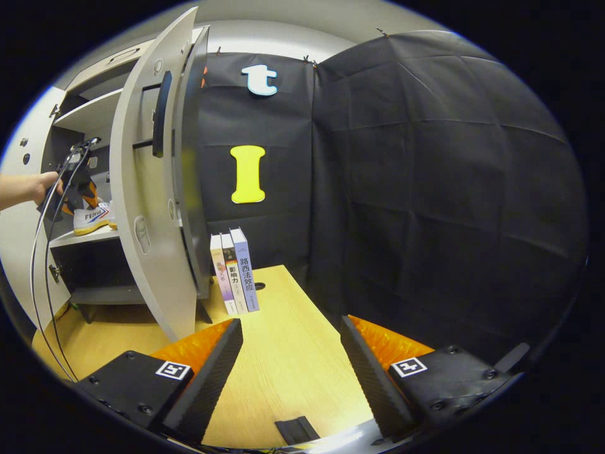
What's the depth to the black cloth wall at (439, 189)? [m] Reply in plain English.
Maybe 0.504 m.
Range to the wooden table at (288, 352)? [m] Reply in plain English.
Close to 0.395 m.
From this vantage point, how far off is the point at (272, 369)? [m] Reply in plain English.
About 0.337 m.
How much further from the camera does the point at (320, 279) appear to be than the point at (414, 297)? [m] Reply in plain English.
0.453 m farther.
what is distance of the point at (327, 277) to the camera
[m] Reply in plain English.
Depth: 1.012 m.
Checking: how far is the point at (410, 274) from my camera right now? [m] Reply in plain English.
About 0.624 m.
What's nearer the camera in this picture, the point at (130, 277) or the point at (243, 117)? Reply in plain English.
The closer one is the point at (130, 277).
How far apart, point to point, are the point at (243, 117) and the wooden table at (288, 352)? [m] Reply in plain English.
Best guess: 1.037 m.
